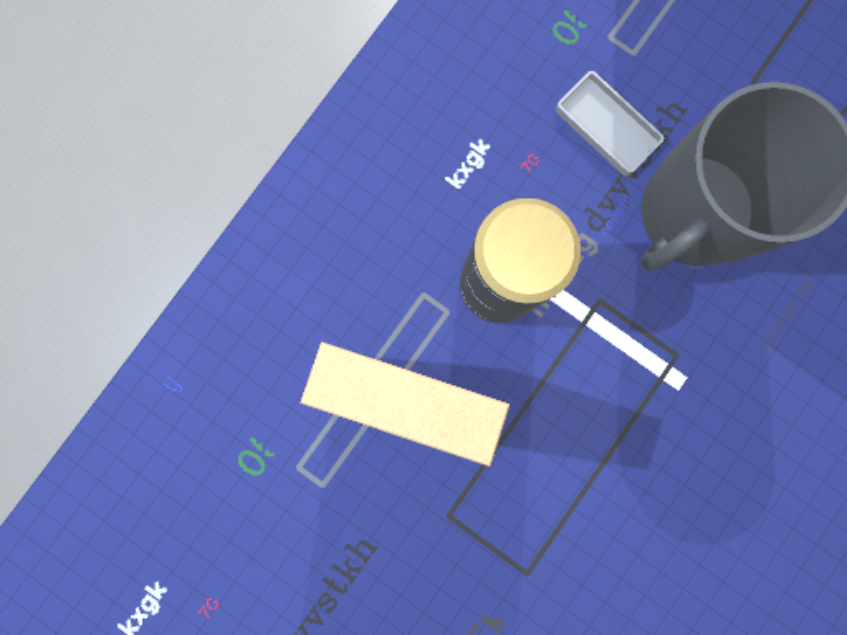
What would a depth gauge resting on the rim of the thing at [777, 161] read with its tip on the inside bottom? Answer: 11.0 cm.
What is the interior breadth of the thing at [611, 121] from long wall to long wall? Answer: 3.1 cm.
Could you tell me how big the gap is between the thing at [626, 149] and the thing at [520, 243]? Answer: 8.7 cm.
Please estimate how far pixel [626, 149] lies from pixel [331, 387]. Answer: 28.6 cm.
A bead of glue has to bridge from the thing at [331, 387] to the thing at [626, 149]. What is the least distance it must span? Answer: 18.0 cm.
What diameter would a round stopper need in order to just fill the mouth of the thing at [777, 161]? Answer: 8.0 cm.
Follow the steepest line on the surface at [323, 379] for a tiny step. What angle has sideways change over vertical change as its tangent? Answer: 90 deg.
